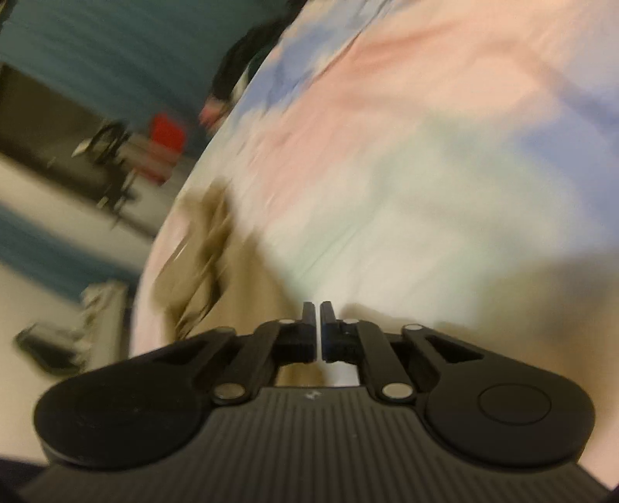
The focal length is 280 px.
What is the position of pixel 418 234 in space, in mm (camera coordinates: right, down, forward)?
(64, -2, 166)

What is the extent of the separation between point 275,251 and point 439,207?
16.3cm

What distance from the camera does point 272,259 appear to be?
0.274 meters

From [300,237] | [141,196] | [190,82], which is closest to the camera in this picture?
[300,237]

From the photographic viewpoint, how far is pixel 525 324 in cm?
10.0

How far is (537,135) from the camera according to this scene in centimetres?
11.9

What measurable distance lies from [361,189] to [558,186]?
0.477ft

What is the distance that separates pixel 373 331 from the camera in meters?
0.091

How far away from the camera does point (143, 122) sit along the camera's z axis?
1.294 metres

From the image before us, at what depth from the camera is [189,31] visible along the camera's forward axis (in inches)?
45.68

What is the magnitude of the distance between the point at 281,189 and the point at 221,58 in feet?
4.776

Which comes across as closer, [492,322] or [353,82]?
[492,322]

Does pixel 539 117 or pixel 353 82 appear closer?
pixel 539 117

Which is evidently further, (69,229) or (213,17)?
(69,229)

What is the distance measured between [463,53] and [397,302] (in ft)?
0.690

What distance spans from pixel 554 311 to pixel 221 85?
4.387 feet

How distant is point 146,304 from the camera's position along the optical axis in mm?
589

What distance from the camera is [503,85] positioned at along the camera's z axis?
0.145 metres

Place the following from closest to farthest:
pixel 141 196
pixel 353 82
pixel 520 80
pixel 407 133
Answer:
pixel 520 80 < pixel 407 133 < pixel 353 82 < pixel 141 196

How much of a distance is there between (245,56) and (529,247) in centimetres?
128.8

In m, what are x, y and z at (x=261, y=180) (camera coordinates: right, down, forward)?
(-0.066, -0.075, 0.362)

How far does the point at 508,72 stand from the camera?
14.4 cm

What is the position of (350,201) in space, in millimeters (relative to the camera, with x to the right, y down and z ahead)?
(30, -29, 225)
